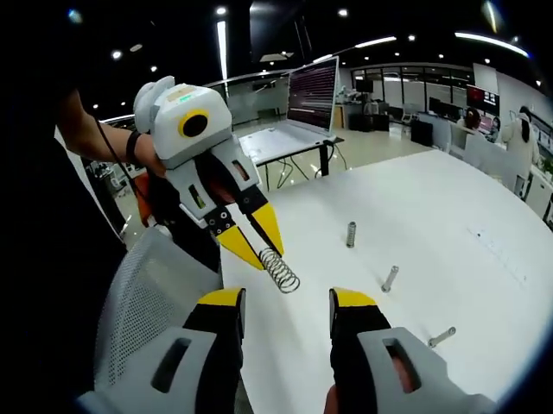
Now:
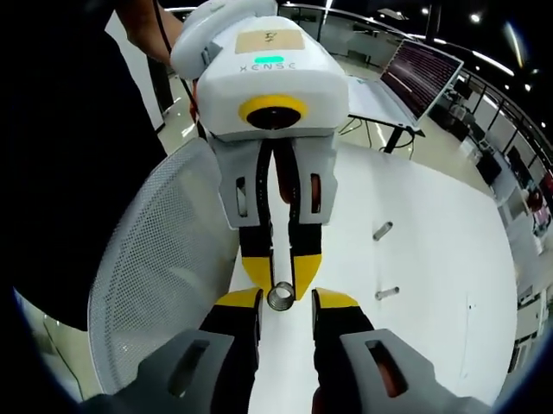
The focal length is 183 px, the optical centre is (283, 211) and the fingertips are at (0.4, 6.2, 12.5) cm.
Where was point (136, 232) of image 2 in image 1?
[120, 322]
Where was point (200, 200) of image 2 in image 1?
[171, 285]
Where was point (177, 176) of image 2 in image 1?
[143, 266]
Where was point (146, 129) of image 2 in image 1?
[106, 233]
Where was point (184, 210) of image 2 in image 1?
[160, 299]
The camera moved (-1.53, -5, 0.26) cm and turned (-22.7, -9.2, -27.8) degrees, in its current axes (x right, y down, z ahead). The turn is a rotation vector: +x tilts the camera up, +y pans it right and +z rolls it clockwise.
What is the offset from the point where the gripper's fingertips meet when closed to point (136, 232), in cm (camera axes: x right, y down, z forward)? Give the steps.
In image 1: (120, 322)
Lens distortion: too large to triangulate
Estimated depth: about 17.4 cm
Right of the camera: about -18.5 cm
Down from the camera: about 2.7 cm
Offset = (right, down, depth) - fingertips = (-18.5, 2.7, 17.4) - (0.4, 6.2, 12.5) = (-18.9, -3.5, 4.9) cm
Between the fingers? no
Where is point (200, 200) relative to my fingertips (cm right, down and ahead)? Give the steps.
In image 1: (171, 285)
Lens distortion: too large to triangulate
Estimated depth: about 26.2 cm
Right of the camera: about -12.7 cm
Down from the camera: about -1.6 cm
Offset = (right, down, depth) - fingertips = (-12.7, -1.6, 26.2) - (0.4, 6.2, 12.5) = (-13.1, -7.8, 13.7) cm
Between the fingers? no
